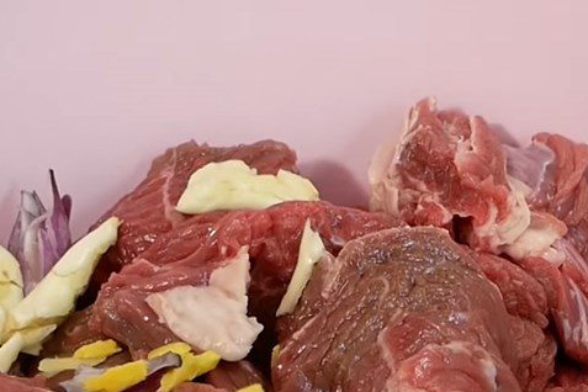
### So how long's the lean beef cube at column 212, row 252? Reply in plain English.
It comes to about 70 mm.

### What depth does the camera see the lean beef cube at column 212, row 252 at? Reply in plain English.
Somewhere near 359 mm.

